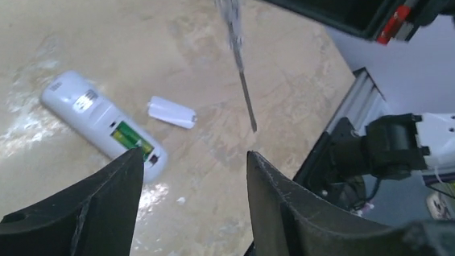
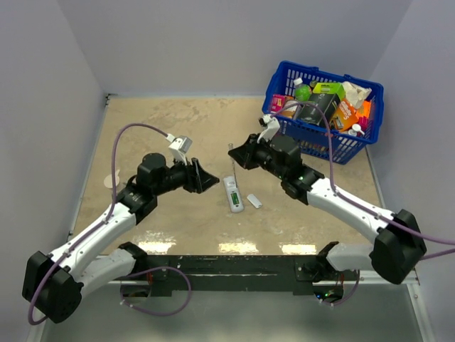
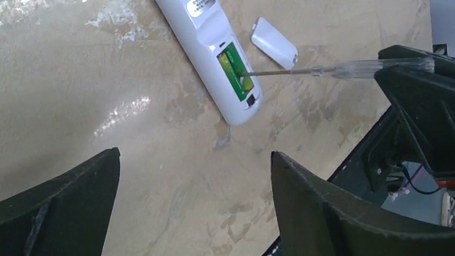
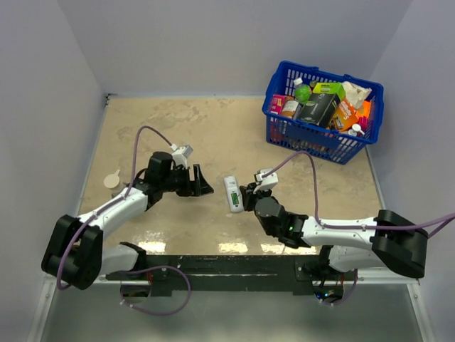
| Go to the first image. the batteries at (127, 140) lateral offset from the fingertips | 0.08 meters to the left |
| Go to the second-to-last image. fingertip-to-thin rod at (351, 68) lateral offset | 0.10 meters to the right |
